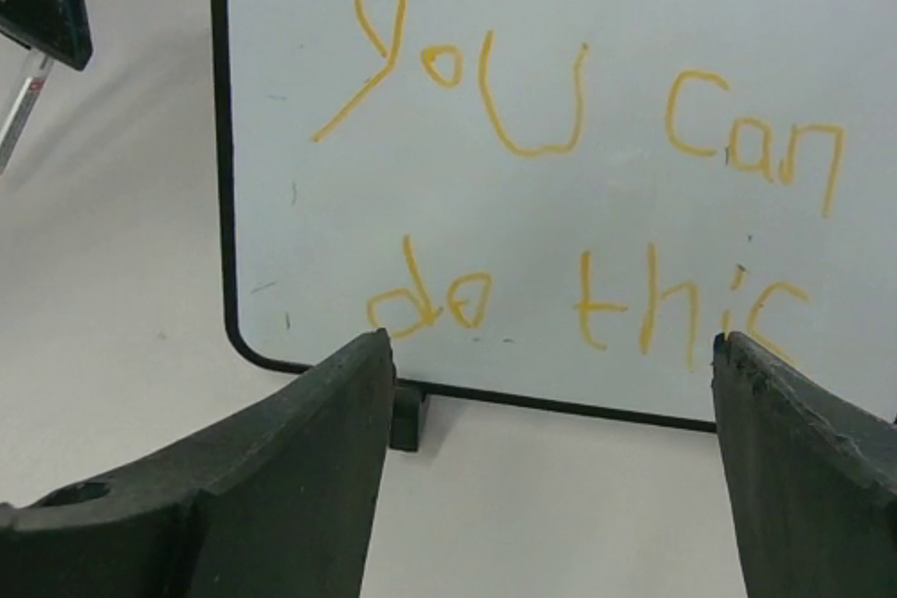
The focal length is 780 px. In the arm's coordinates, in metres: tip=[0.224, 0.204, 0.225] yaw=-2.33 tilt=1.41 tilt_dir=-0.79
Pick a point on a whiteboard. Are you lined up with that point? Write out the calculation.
Whiteboard: pixel (629, 119)
Spot straight below the gripper: (488, 545)
Offset right in the picture: about 0.039 m
Offset up in the picture: about 0.126 m
Picture right, in the arm's axes = (cos(yaw), sin(yaw)) = (cos(-2.33), sin(-2.33)) = (-0.688, -0.725)
Picture up, in the arm's axes = (-sin(yaw), cos(yaw)) = (0.725, -0.688)
Move = offset right * picture right + offset up * picture up = 0.039 * (-0.688, -0.725) + 0.126 * (0.725, -0.688) = (0.065, -0.115) m
New position = tip + move = (0.224, 0.204) + (0.065, -0.115) = (0.289, 0.089) m
Distance to move = sqrt(0.065^2 + (-0.115)^2) = 0.132 m
Lined up (within 0.02 m)? 0.132 >= 0.02, so no
